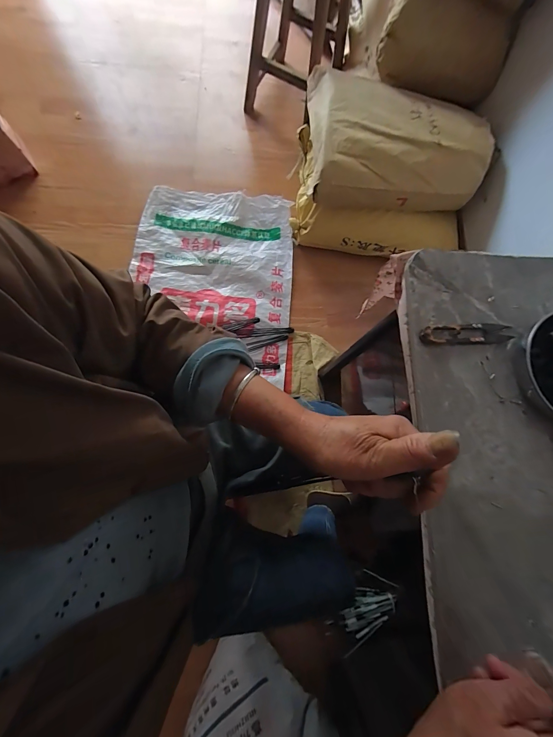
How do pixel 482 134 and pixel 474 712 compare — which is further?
pixel 482 134

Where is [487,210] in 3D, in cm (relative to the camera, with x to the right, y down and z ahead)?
(79.5, -59.6, 112.5)

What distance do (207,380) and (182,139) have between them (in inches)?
62.02

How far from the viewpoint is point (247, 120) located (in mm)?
1364

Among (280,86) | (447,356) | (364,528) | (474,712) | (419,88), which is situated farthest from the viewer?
(280,86)

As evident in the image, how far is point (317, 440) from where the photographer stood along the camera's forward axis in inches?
9.09

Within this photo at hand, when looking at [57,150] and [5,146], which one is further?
[57,150]

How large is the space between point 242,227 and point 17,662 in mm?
1323

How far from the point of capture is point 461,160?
0.98 m

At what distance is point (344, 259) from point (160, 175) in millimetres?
909

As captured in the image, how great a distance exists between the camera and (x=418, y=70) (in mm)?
1030

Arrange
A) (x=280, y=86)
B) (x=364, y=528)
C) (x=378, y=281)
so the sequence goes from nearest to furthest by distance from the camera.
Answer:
(x=378, y=281), (x=364, y=528), (x=280, y=86)

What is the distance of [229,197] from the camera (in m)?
1.25

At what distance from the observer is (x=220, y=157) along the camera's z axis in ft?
4.39

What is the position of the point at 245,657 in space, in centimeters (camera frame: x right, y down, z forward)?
(-8.9, 83.7, 86.4)

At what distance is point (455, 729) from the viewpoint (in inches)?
8.68

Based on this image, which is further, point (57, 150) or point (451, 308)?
point (57, 150)

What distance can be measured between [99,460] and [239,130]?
5.405ft

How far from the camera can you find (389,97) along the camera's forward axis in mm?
1008

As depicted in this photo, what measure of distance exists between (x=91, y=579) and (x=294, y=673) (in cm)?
104.1

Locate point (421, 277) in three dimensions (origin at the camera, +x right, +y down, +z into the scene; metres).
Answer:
(0.185, -0.115, 0.379)

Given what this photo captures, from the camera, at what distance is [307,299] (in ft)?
3.96

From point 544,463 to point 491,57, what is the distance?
1.43 meters
